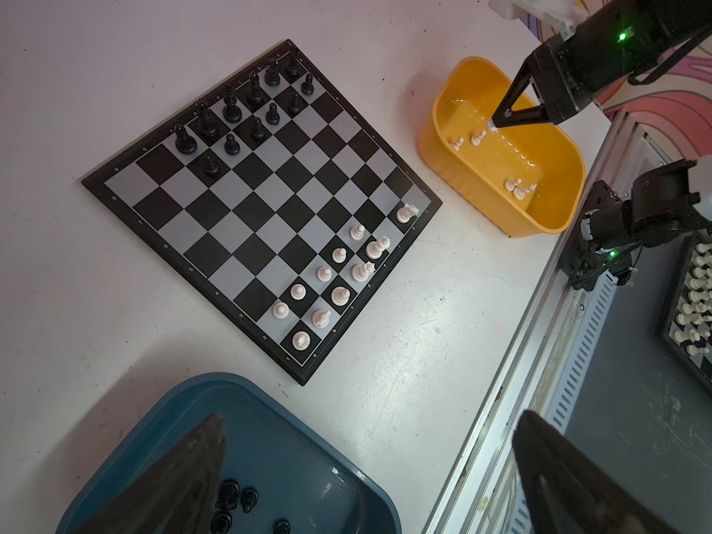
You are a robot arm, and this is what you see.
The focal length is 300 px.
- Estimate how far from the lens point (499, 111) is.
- 34.0 cm.
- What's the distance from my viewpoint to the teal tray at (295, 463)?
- 31.1 cm.
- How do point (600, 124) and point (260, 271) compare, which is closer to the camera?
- Point (260, 271).
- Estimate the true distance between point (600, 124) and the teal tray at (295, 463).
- 74.6 cm.
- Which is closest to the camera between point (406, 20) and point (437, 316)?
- Point (437, 316).
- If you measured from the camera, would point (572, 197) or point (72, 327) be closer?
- Point (72, 327).
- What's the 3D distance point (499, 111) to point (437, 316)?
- 24.4 cm.
